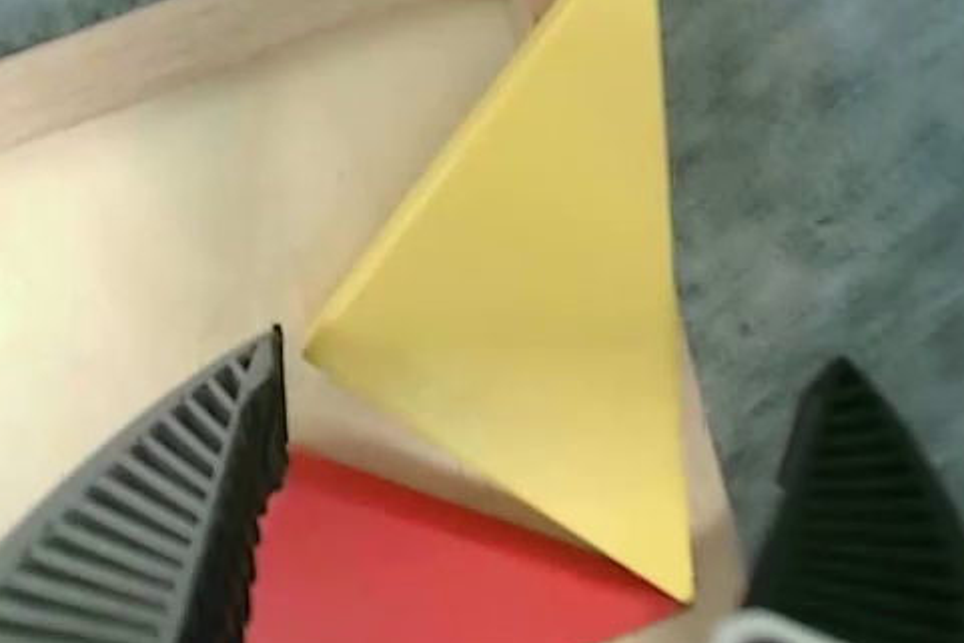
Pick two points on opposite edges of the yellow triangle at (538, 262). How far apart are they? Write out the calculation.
Actual size ≈ 3.7 cm
Opposite edges: (348, 274), (672, 254)
Size in the image = √((672 − 348)² + (274 − 254)²) = 325 px
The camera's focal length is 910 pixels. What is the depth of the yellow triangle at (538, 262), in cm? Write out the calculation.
Distance from the camera = focal length × actual size / size in the image = 910 × 3.7 / 325 = 10.4 cm
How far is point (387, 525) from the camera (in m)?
0.115
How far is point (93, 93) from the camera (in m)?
0.097
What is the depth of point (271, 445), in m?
0.110
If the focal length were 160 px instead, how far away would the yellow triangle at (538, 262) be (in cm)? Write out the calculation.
Distance from the camera = focal length × actual size / size in the image = 160 × 3.7 / 325 = 1.8 cm
